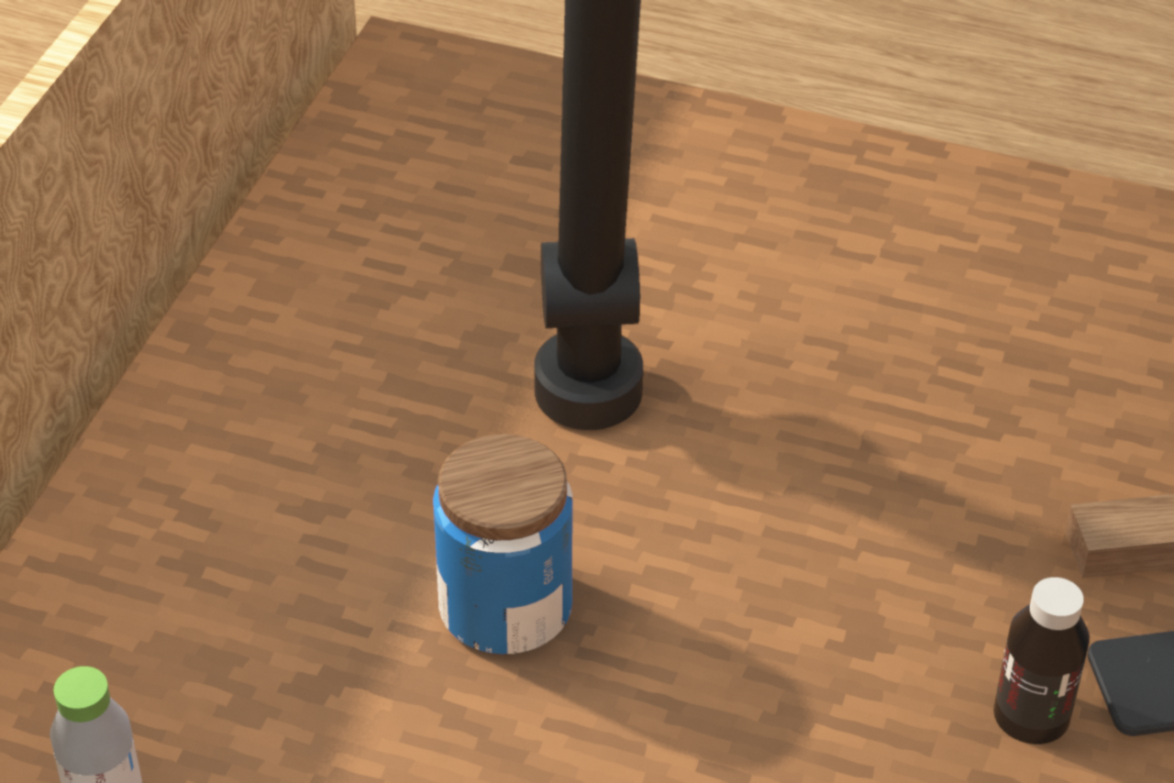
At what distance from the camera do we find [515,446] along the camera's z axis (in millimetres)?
1524

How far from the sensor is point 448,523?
1.500 meters

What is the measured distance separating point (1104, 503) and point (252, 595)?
56.9 centimetres

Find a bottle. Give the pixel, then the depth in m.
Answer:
[1043,664], 1.463 m

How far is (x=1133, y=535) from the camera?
5.265ft

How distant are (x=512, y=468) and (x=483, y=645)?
12.4 centimetres

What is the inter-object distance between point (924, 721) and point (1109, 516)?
7.98 inches

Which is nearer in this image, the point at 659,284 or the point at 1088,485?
the point at 1088,485

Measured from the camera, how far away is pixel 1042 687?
147.7cm

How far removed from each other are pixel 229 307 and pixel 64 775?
48.0 cm

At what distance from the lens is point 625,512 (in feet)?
5.422

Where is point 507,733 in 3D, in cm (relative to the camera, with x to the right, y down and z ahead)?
(-5.0, 21.4, 152.0)

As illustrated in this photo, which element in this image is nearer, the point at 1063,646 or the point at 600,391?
the point at 1063,646

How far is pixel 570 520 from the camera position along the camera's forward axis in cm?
151.5

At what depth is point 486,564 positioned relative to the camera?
4.912ft

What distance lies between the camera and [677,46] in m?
3.357

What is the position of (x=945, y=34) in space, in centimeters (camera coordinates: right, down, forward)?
(49.8, -49.6, 338.2)

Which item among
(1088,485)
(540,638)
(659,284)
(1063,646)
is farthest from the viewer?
(659,284)
